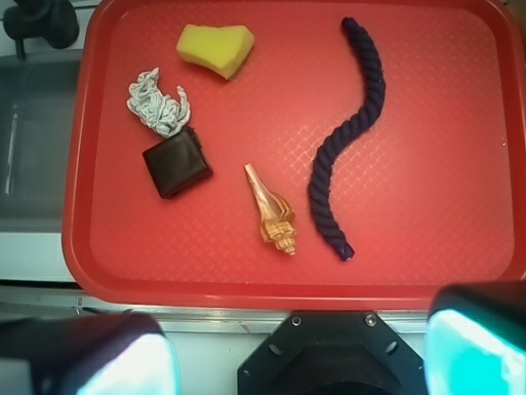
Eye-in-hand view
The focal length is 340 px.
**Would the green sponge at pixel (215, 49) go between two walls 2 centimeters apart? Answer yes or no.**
no

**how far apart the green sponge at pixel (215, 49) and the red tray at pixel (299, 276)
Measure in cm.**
Straight line: 20.6 centimeters.

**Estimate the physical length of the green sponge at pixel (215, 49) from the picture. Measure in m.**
Looks like 0.058 meters.

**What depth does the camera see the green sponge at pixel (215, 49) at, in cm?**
Somewhere near 28.3 centimeters.

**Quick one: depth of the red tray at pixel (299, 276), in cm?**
28.9 centimeters.

